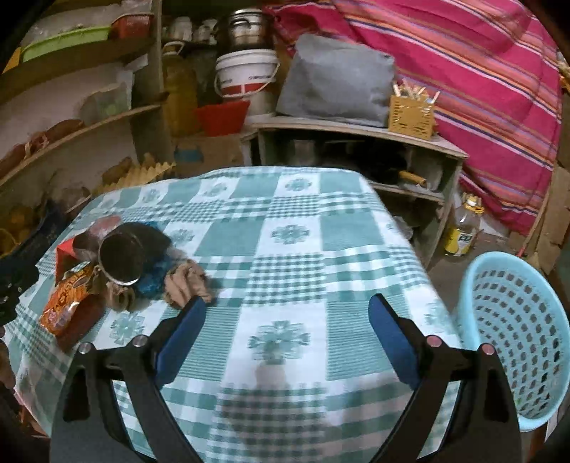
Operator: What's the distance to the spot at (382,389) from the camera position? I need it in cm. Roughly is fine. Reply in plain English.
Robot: The spot at (382,389) has a depth from the camera of 12 centimetres.
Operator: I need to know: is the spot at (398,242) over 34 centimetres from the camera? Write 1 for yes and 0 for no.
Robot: 0
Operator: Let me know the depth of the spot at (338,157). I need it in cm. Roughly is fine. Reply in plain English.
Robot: From the lens, the spot at (338,157) is about 93 centimetres away.
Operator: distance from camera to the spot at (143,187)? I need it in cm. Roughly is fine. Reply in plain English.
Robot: Along the camera's viewing axis, the spot at (143,187) is 43 centimetres out.
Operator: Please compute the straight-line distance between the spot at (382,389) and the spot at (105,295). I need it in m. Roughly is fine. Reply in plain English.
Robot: The distance from the spot at (382,389) to the spot at (105,295) is 0.28 metres.
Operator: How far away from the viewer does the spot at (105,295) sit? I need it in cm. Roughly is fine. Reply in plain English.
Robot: The range from the camera to the spot at (105,295) is 17 centimetres.
